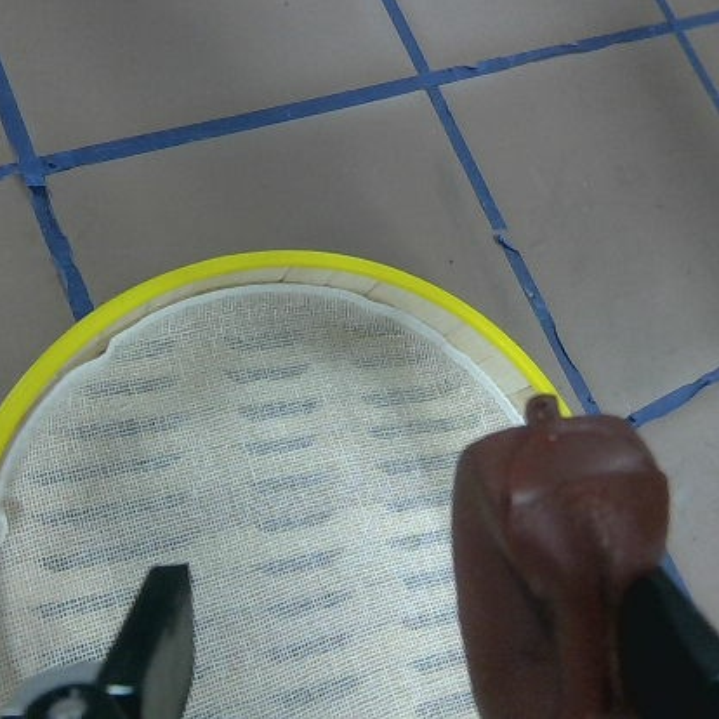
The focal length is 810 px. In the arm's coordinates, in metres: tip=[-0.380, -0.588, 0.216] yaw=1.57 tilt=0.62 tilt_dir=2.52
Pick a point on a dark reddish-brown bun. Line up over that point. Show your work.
Dark reddish-brown bun: pixel (558, 546)
Where the gripper would land: (234, 609)
Error right in the picture ≈ 0.019 m
Error up in the picture ≈ 0.006 m
Picture right, in the arm's axes = (cos(yaw), sin(yaw)) = (cos(1.57), sin(1.57)) = (0.001, 1.000)
Picture up, in the arm's axes = (-sin(yaw), cos(yaw)) = (-1.000, 0.001)
Move = error right × picture right + error up × picture up = 0.019 × (0.001, 1.000) + 0.006 × (-1.000, 0.001) = (-0.006, 0.019) m
Goal = tip + move = (-0.380, -0.588) + (-0.006, 0.019) = (-0.386, -0.569) m
Distance to move = √((-0.006)² + 0.019²) = 0.01992 m
Already lined up (within 0.02 m)? 0.01992 < 0.02, so yes
